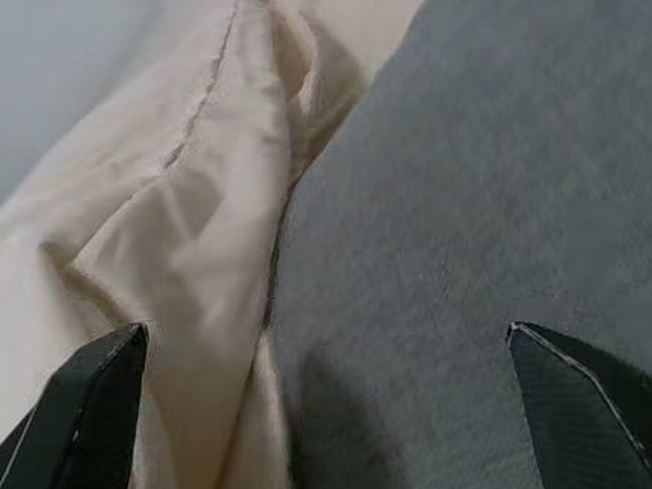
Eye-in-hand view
Input: How far does pixel <5, 30> lie from the point of view of this shot? Report lengths in inches. Reply in plain English.
Output: Looks like 32.2 inches.
Input: From the camera, how far is pixel <68, 314>? Report lengths in inches. Reply in plain English.
Output: I'd say 5.8 inches.
Input: How far off is pixel <118, 281> from pixel <5, 30>? Report lengths in inches. Reply in plain English.
Output: Roughly 32.3 inches in a straight line.
Input: Please tell me the depth of pixel <171, 95> as seen from the camera. Report lengths in inches. Reply in plain English.
Output: Pixel <171, 95> sits about 12.6 inches away.
Input: I need the actual distance from pixel <442, 471> to pixel <171, 95>, not the on-screen one. Report lengths in inches. Reply in plain English.
Output: 10.1 inches or so.
